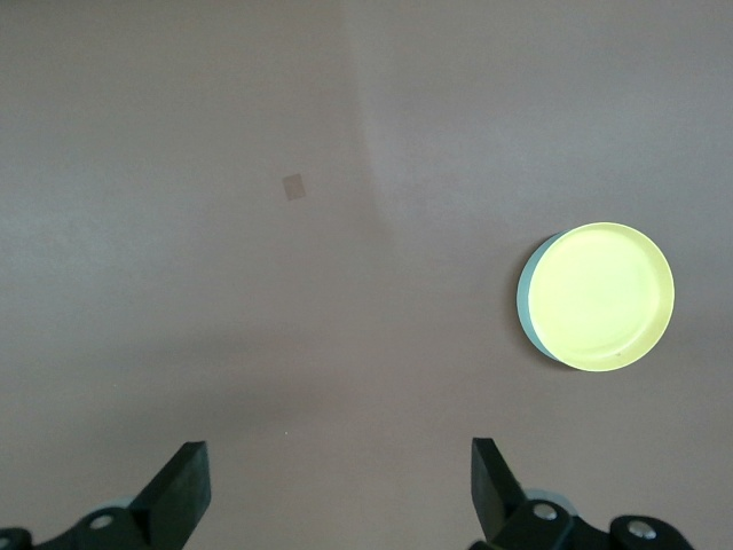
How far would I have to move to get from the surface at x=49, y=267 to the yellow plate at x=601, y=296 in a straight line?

28 in.

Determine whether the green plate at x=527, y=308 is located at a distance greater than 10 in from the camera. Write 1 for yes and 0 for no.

1

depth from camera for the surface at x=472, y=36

22 in.

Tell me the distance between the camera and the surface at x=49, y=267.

22 in.

